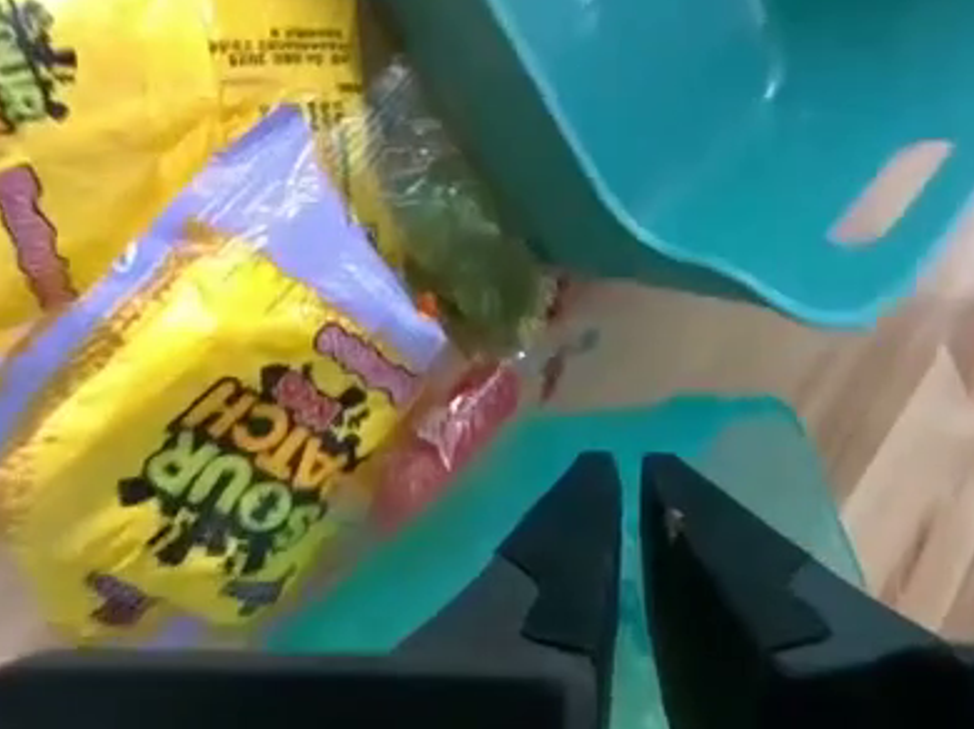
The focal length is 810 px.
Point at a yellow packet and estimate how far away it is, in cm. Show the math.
Location: (143, 443)
Endpoints: (20, 563), (387, 267)
Apparent span = √((387 − 20)² + (563 − 267)²) = 471 px
Real span ≈ 7.2 cm
Depth = focal length × real span ÷ apparent span = 810 × 7.2 ÷ 471 = 12.4 cm
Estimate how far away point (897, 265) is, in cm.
16.1
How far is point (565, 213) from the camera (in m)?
0.160
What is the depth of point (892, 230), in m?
0.173
